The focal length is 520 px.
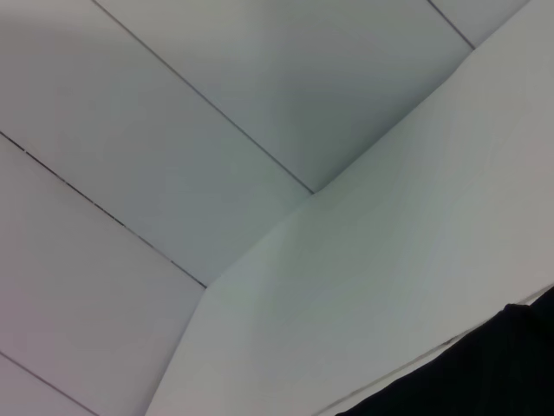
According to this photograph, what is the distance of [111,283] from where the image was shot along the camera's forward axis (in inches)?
44.10

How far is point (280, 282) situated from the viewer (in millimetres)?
875

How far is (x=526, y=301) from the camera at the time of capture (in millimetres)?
393

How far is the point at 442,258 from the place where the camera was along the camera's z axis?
52.5cm

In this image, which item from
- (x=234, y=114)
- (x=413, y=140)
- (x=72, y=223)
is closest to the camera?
(x=413, y=140)

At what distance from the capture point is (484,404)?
342 millimetres

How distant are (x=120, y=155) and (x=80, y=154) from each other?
0.285ft

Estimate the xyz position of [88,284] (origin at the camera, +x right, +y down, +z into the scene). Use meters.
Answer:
(-0.385, 0.156, 1.086)

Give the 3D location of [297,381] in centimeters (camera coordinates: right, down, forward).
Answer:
(2.4, 19.6, 59.6)

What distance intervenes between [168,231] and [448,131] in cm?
68.4

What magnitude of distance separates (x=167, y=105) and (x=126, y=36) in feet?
0.460

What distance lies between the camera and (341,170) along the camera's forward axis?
102.3cm

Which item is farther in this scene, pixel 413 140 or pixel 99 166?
pixel 99 166

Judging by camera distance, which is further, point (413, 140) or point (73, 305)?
point (73, 305)

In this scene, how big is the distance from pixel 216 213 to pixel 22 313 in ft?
1.354

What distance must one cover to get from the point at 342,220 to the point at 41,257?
2.008 ft

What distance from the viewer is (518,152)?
54.7 cm

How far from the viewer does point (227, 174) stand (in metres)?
1.076

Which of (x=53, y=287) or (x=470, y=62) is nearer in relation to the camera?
(x=470, y=62)

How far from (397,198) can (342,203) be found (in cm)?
17.7

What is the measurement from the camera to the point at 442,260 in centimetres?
52.2

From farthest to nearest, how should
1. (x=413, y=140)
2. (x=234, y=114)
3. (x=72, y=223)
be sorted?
(x=72, y=223)
(x=234, y=114)
(x=413, y=140)

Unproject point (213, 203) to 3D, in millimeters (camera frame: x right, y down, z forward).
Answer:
(-136, -9, 1125)
